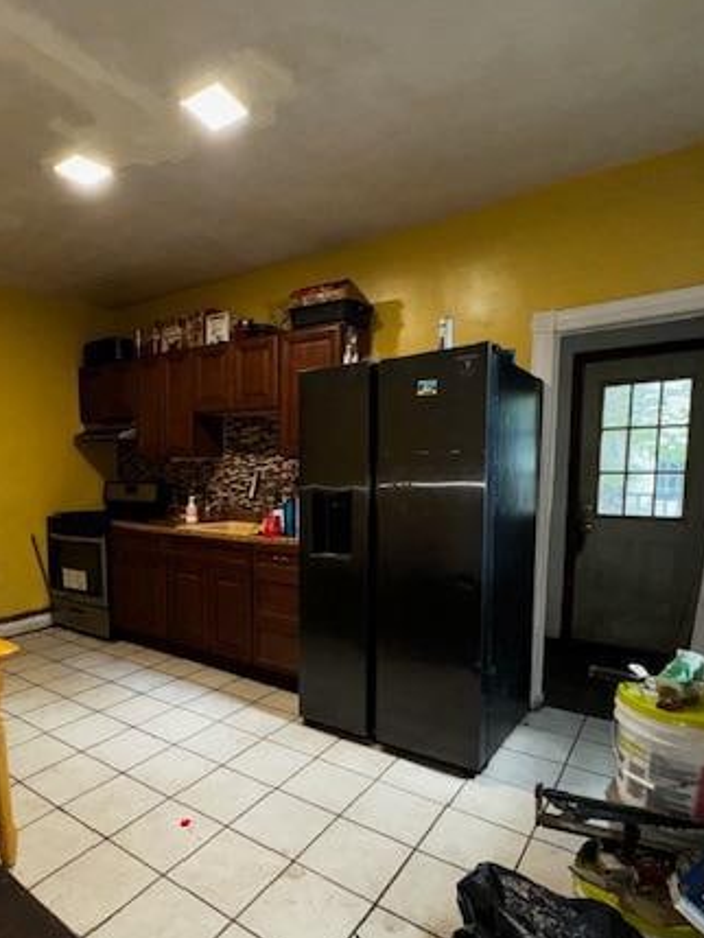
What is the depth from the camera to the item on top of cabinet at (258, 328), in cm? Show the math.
Edge pixels: (231, 329), (279, 327)
Actual size across the view: about 31.9 cm
Apparent size = sqrt((279 - 231)^2 + (329 - 327)^2) = 48 px
Focal length: about 550 px
Distance from the camera = focal length * actual size / apparent size = 550 * 31.9 / 48 = 365.5 cm
